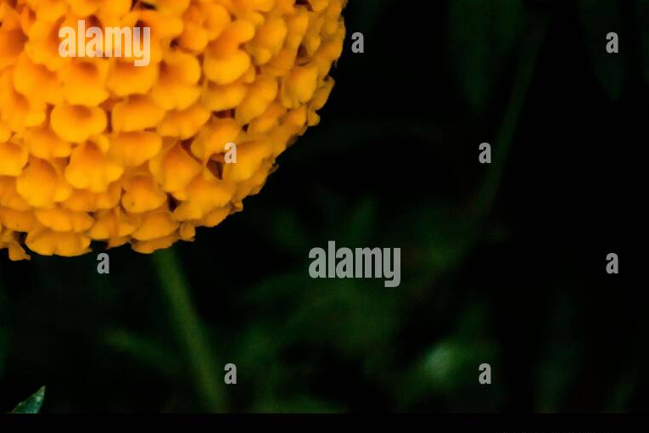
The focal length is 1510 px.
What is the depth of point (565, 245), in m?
0.30
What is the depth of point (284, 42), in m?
0.22
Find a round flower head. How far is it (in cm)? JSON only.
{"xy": [89, 3], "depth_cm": 21.3}
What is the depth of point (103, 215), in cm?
22.3
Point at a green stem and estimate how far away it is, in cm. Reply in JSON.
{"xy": [512, 113], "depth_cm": 25.5}
